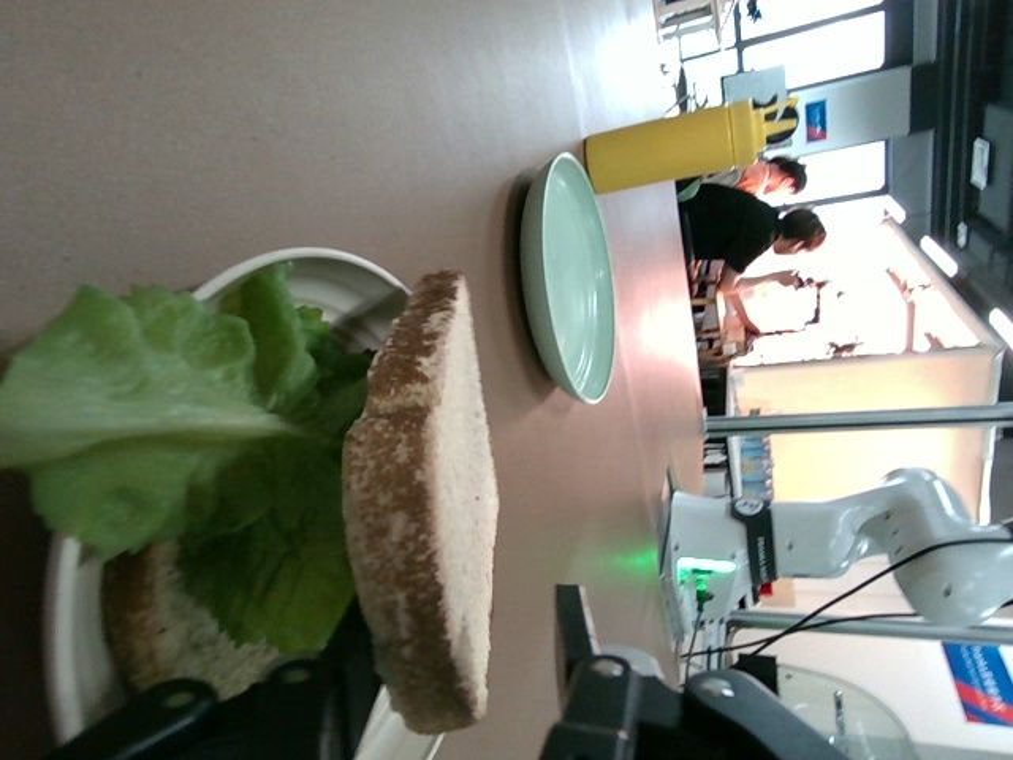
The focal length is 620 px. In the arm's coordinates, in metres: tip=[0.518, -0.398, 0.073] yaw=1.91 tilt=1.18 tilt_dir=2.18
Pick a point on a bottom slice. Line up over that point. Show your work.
Bottom slice: at (149, 626)
Where the gripper would land: (473, 618)
Offset right in the image ≈ -0.047 m
Offset up in the image ≈ 0.003 m
Image right, in the arm's axes = (cos(yaw), sin(yaw)) = (cos(1.91), sin(1.91)) = (-0.333, 0.943)
Image up, in the arm's axes = (-sin(yaw), cos(yaw)) = (-0.943, -0.333)
Move = offset right × image right + offset up × image up = -0.047 × (-0.333, 0.943) + 0.003 × (-0.943, -0.333) = (0.013, -0.045) m
New position = tip + move = (0.518, -0.398) + (0.013, -0.045) = (0.531, -0.443) m
Distance to move = √(0.013² + (-0.045)²) = 0.047 m
Lined up before the move (within 0.02 m)? 0.047 ≥ 0.02, so no
